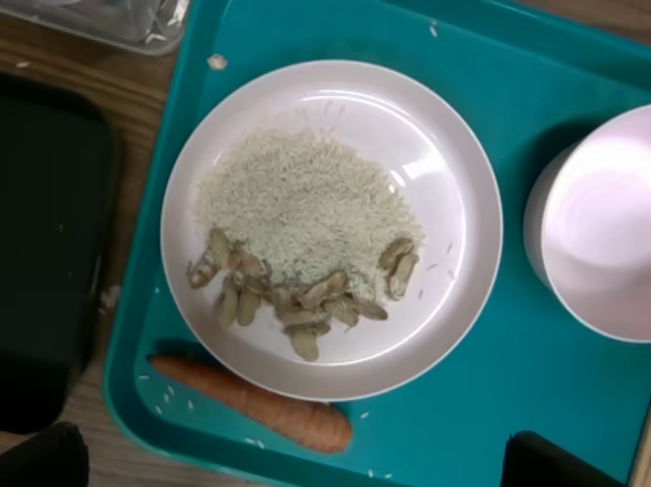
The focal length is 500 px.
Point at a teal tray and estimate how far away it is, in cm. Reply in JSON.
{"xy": [537, 77], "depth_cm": 27.5}
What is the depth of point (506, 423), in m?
0.32
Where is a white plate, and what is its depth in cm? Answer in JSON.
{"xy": [350, 99], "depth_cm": 27.0}
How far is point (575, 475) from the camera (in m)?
0.07
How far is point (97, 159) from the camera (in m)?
0.28
